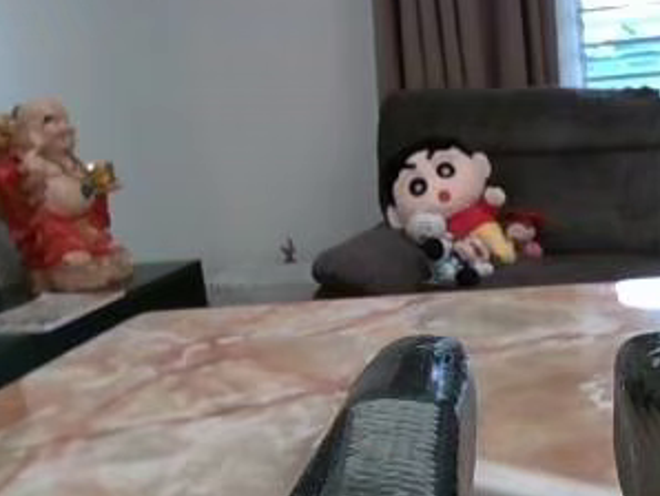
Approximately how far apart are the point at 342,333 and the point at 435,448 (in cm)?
80.2

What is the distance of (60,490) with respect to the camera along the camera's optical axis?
59.6 centimetres

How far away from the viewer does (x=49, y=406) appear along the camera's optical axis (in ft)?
2.552

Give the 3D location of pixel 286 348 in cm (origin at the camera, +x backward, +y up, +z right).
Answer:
(-84.6, -9.3, -3.9)

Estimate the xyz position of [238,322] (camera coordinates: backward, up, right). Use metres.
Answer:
(-0.961, -0.077, -0.093)

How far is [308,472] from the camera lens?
0.235 feet

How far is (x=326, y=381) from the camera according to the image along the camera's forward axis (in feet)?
2.407

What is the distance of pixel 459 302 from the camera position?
91.5 cm

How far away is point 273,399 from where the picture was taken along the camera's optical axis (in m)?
0.707

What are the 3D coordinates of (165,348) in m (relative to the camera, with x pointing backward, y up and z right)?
(-0.906, -0.098, -0.157)

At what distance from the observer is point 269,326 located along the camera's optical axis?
934 mm

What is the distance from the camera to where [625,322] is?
0.767 m

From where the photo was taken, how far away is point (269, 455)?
1.956ft
